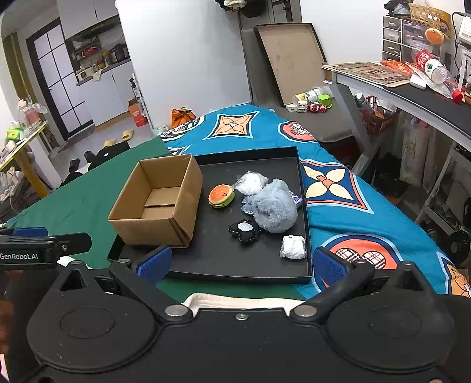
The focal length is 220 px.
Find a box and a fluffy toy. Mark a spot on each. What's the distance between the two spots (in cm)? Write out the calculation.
Box: pixel (154, 209), depth ≈ 51.5 cm
Fluffy toy: pixel (273, 206), depth ≈ 37.9 cm
Offset across the image ≈ 27.2 cm
Depth offset = 51.5 - 37.9 = 13.6 cm
Distance = √(offset across the image² + depth offset²) = √(27.2² + 13.6²) = 30.4 cm
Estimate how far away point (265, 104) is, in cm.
95.9
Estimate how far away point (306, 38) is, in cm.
88.3
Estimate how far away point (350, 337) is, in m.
0.041
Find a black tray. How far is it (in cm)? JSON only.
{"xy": [213, 255], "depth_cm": 41.5}
